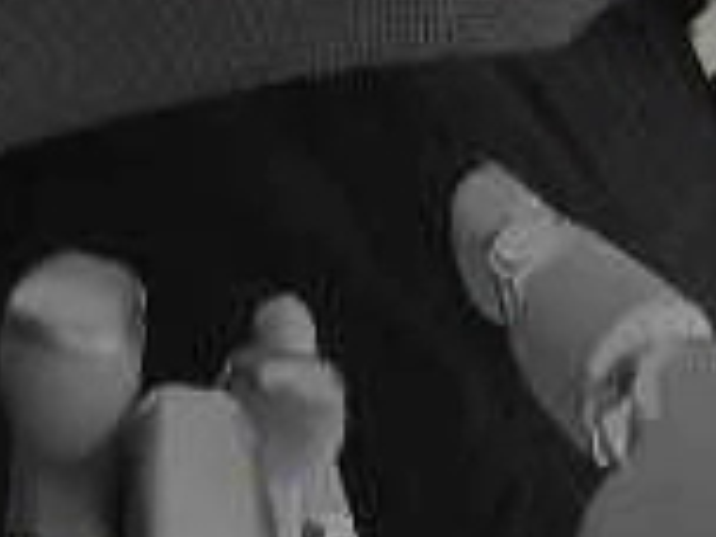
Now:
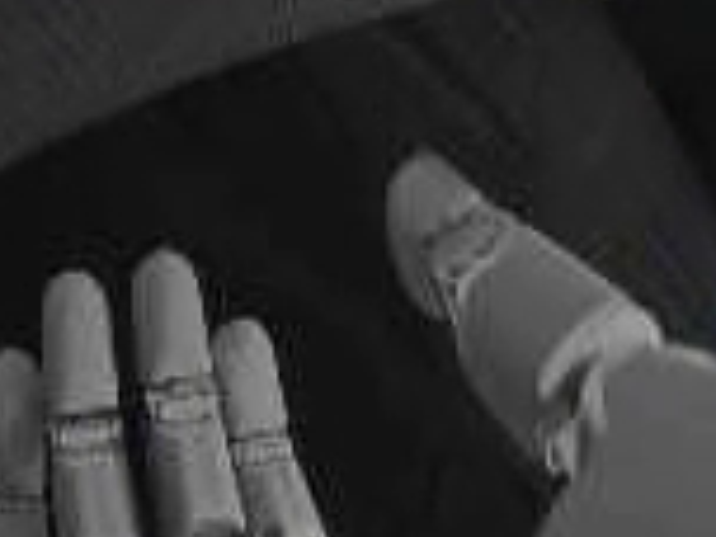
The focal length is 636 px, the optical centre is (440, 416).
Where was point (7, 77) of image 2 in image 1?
[183, 19]
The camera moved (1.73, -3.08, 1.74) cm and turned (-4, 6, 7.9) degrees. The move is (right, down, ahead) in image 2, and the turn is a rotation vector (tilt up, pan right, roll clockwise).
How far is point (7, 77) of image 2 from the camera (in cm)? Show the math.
Same point in image 1: (183, 19)
Lens distortion: too large to triangulate
Estimated depth ≈ 21.7 cm
